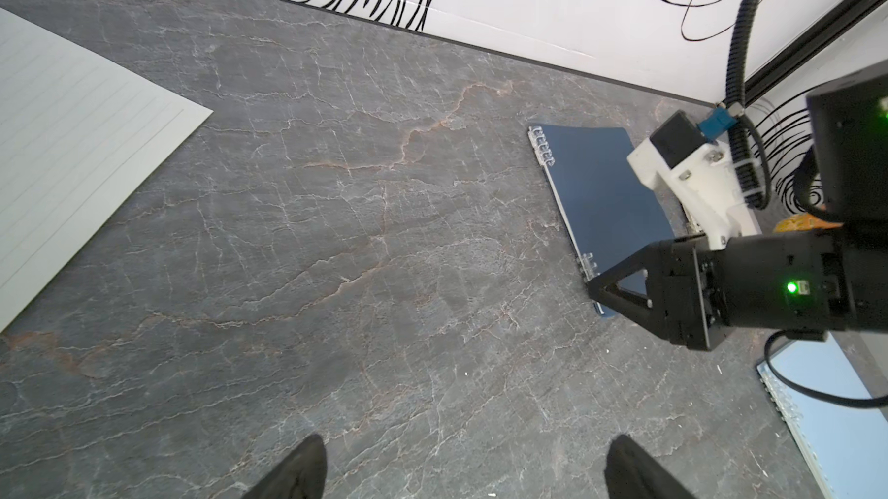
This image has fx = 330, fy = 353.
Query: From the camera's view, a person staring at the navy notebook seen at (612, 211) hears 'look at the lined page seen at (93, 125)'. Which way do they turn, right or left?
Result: left
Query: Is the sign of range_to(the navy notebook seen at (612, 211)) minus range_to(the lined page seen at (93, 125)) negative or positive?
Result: positive
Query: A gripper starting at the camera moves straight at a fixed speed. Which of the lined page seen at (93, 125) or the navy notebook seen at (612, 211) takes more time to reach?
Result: the navy notebook
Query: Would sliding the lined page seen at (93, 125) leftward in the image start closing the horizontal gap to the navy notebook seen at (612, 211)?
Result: no
